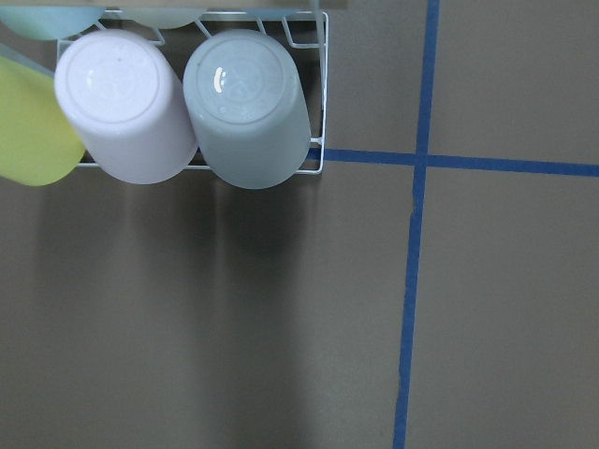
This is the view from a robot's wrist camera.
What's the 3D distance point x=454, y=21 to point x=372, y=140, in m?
Roughly 0.119 meters.
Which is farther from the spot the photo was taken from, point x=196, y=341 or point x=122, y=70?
Point x=196, y=341 is further.
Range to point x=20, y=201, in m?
It's roughly 0.381 meters from the lens.
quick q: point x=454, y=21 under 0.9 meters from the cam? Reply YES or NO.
YES.
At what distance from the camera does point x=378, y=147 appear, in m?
Somewhere near 0.363 meters.
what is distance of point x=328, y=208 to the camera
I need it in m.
Roughly 0.366 meters.
